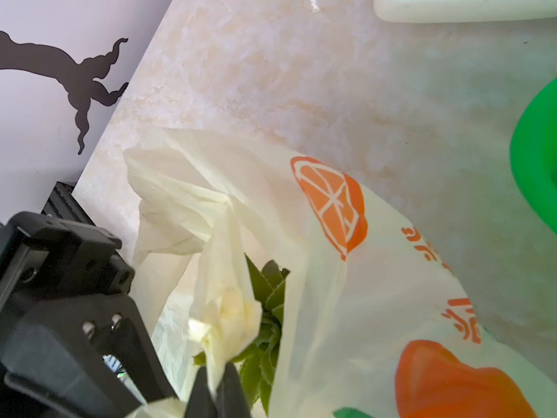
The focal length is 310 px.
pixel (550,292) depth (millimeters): 320
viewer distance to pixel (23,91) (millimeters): 481
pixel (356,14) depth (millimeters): 433
